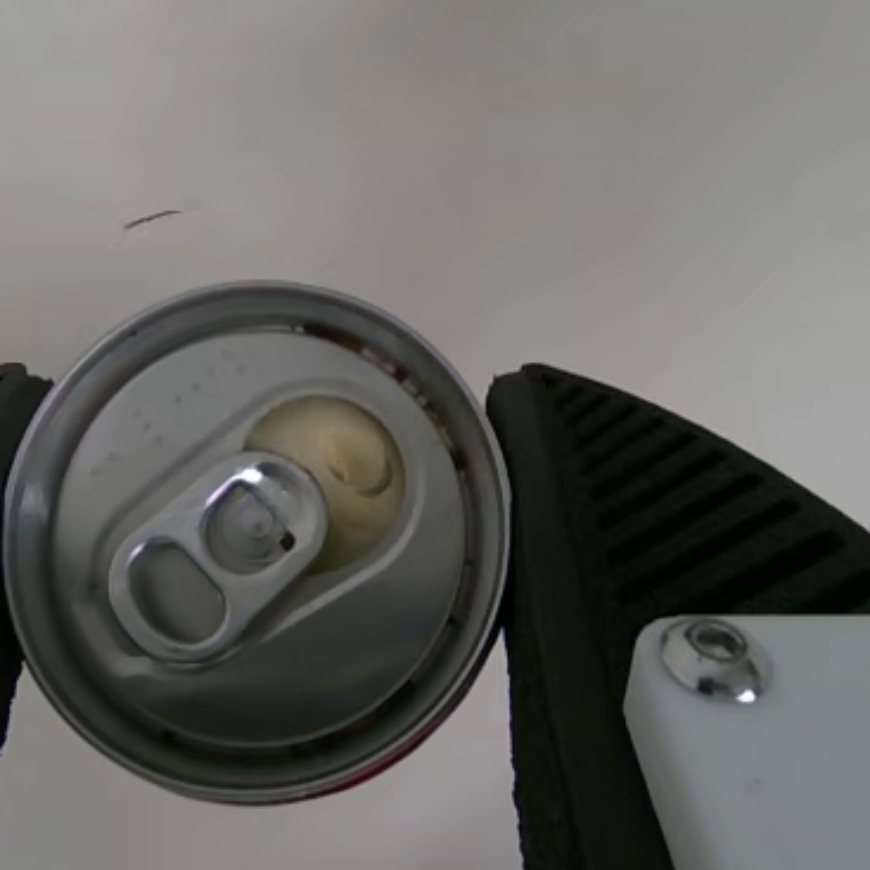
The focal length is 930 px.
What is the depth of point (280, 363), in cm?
10.8
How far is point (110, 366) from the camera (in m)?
0.107
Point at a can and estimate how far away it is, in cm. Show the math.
Location: (259, 489)
Edges: (257, 283), (257, 802)
Apparent size = 802 − 283 = 519 px
Real size ≈ 5.6 cm
Distance from the camera = focal length × real size / apparent size = 930 × 5.6 / 519 = 10.0 cm
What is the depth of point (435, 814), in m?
0.262
